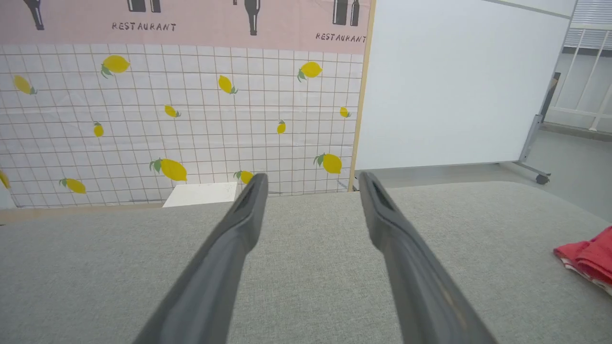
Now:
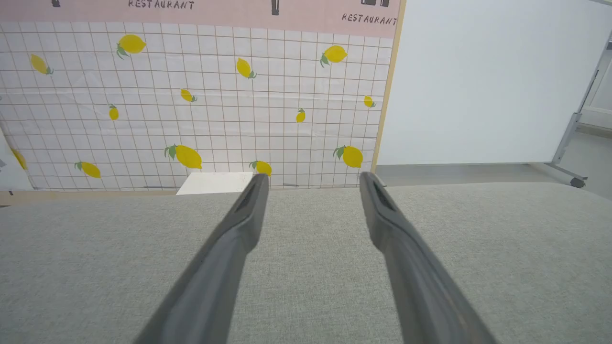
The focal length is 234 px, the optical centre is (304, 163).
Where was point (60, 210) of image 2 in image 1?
[58, 225]
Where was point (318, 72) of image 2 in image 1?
[296, 87]
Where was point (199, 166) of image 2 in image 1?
[184, 178]
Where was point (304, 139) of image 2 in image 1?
[285, 148]
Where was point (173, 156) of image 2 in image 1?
[158, 170]
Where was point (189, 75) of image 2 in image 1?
[172, 92]
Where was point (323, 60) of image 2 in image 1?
[300, 75]
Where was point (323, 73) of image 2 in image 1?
[300, 87]
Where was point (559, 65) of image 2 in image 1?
[517, 72]
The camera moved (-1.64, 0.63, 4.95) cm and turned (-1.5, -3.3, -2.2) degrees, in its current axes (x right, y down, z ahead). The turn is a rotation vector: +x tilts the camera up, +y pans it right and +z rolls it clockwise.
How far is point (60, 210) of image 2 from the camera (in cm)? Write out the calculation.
In image 1: (58, 225)
Lens distortion: too large to triangulate
Estimated depth ≈ 29.3 cm
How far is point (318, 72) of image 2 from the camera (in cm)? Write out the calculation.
In image 1: (296, 87)
Lens distortion: small
Without the rotation = (296, 87) rotated by (1.5, 3.3, 2.2) degrees = (313, 80)
Parallax in y = 80 − 72 = 8 px, too small to triangulate
Estimated depth ≈ 74.0 cm
